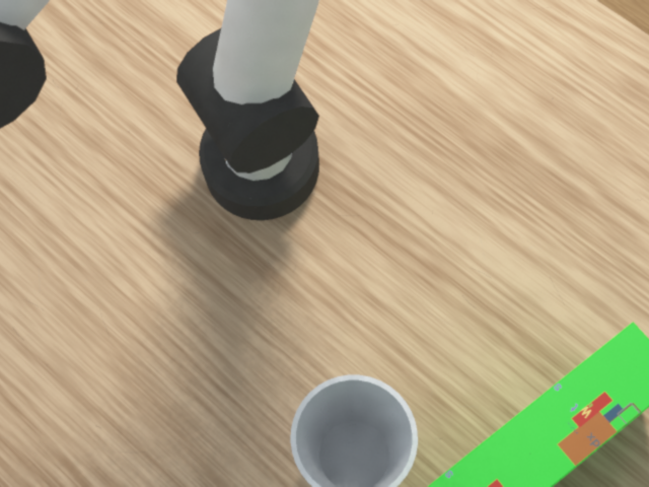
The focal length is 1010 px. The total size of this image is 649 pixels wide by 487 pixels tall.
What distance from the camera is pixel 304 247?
68.9 cm

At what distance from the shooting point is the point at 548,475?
546 millimetres

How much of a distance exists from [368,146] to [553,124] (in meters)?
0.131

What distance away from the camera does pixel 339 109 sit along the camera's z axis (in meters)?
0.723

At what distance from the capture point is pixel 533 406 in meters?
0.558

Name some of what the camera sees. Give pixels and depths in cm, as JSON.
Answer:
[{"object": "cup", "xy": [354, 434], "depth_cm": 64.2}]

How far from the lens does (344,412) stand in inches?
24.71

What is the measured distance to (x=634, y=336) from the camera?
57.0 cm

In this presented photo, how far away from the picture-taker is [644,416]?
64.5 cm

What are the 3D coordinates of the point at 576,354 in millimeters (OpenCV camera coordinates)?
(163, 72, 659)

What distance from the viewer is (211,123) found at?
1.940 ft

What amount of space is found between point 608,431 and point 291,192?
0.251 metres

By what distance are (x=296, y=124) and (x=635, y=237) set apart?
9.88 inches

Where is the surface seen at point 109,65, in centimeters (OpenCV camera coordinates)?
(-15.9, -13.2, 74.1)
